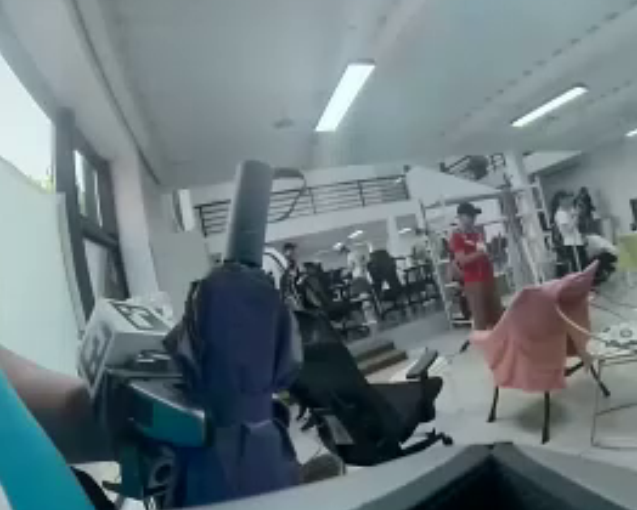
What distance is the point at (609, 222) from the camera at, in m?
About 3.587 m.
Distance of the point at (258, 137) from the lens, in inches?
About 171.3 in.
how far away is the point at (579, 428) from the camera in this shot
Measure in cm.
About 149.3 cm.
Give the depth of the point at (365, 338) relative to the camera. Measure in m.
About 4.451 m.
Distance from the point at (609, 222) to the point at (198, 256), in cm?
About 467.4 cm.
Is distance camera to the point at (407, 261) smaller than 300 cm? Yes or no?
No.
